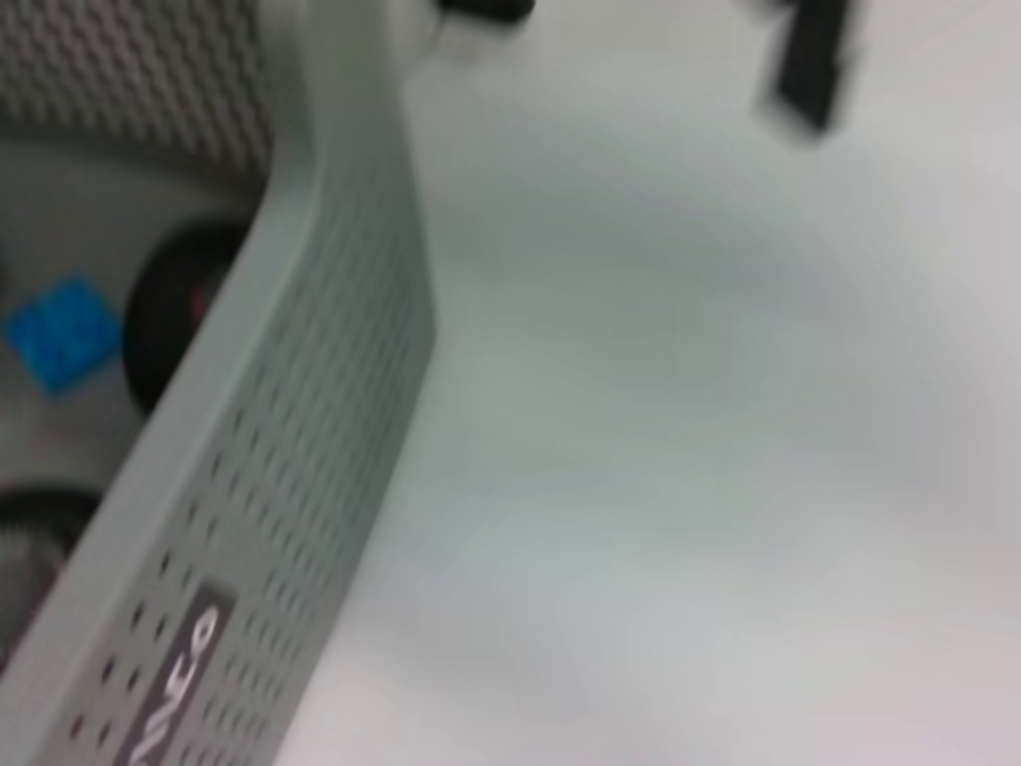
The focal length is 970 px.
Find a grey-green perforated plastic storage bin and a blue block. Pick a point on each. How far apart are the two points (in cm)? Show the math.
Grey-green perforated plastic storage bin: pixel (171, 647), depth: about 18.3 cm
Blue block: pixel (66, 334), depth: about 33.2 cm
Gap in the image plane: about 10.9 cm
Depth gap = 33.2 - 18.3 = 14.9 cm
Total distance = sqrt(gap in the image plane^2 + depth gap^2) = sqrt(10.9^2 + 14.9^2) = 18.5 cm
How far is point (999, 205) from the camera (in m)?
0.354
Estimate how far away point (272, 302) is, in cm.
16.7
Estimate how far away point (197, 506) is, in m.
0.178
